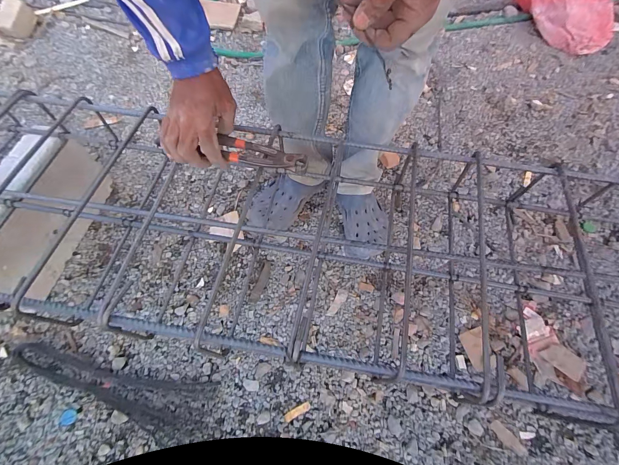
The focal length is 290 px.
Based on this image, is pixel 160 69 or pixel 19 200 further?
pixel 160 69

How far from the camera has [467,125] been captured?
35.26 inches

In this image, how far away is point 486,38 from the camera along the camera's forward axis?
1.06 m

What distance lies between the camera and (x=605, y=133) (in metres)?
0.87

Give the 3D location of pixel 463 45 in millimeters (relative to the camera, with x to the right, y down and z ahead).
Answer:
(553, -672, 1057)

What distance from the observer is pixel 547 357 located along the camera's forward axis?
61.4cm

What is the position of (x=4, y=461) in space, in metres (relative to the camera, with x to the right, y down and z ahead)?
(-0.544, 0.407, 0.523)

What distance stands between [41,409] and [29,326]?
16.8 cm

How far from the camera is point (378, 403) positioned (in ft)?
1.91

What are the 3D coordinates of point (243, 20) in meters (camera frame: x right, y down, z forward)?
(-0.252, -0.806, 1.121)

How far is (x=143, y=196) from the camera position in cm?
78.8

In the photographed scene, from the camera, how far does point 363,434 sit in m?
0.56

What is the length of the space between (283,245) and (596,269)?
763 mm

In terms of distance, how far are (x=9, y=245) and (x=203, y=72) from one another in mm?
513

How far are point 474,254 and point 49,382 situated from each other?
0.95 metres

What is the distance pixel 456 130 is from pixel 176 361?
95.9cm

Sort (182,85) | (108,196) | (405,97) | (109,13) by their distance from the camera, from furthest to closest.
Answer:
(109,13) → (108,196) → (405,97) → (182,85)

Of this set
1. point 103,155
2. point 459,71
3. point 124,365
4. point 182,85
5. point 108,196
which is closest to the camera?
point 182,85

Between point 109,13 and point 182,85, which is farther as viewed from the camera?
point 109,13

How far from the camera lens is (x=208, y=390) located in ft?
1.93

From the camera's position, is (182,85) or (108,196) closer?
(182,85)

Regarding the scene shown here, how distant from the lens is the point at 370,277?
0.70 metres

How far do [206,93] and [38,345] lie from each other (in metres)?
0.64
